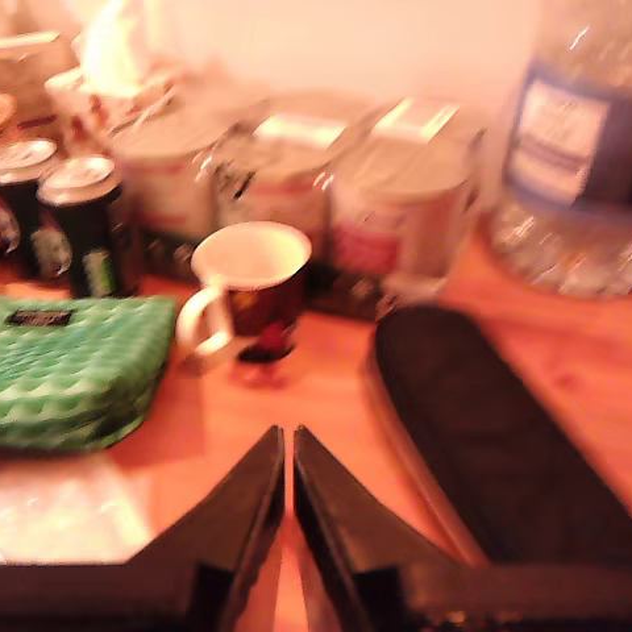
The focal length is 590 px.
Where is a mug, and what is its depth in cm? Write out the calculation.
Position in the image: (248, 263)
Endpoints: (232, 349), (261, 221)
Apparent size = √((261 - 232)² + (349 - 221)²) = 131 px
Actual size ≈ 10.2 cm
Depth = focal length · actual size / apparent size = 590 · 10.2 / 131 = 45.9 cm
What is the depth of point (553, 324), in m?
0.492
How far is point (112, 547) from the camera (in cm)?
33.7
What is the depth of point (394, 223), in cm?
43.0
